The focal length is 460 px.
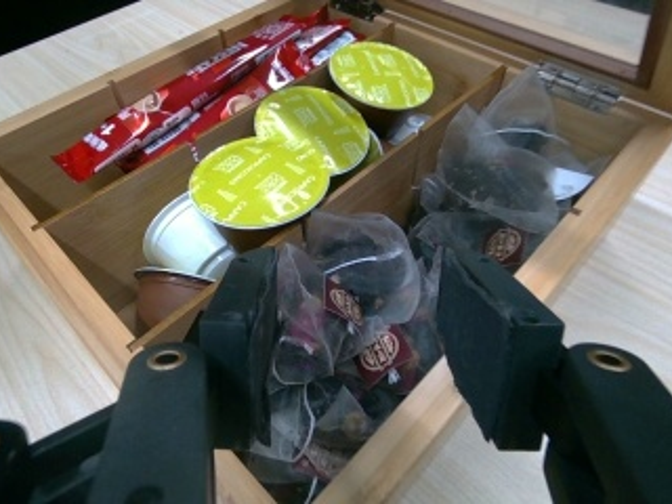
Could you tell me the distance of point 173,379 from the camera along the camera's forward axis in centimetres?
6.3

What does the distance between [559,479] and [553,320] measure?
0.075 feet

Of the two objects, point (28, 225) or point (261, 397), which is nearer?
point (261, 397)

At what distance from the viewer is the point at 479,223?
18.8 centimetres

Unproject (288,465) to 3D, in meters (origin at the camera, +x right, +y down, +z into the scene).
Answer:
(-0.015, 0.069, 0.146)

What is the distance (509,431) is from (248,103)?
18.8 centimetres

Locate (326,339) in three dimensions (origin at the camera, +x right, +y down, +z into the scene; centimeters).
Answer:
(-0.3, 2.7, 14.3)

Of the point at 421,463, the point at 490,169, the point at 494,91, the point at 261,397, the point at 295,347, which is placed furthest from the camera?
the point at 494,91

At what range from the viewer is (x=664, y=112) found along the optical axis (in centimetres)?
19.5

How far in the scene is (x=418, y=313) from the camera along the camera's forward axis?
16.1cm

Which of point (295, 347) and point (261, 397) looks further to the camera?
point (295, 347)

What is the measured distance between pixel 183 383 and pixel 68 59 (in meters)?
0.425

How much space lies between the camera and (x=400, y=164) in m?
0.196

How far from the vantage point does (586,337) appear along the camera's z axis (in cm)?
21.9

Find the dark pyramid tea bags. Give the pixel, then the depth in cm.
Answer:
[358,305], 15.9 cm

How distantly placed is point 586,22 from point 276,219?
15.74 inches

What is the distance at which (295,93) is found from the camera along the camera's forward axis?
0.701ft

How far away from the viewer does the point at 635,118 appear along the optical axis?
0.199 meters
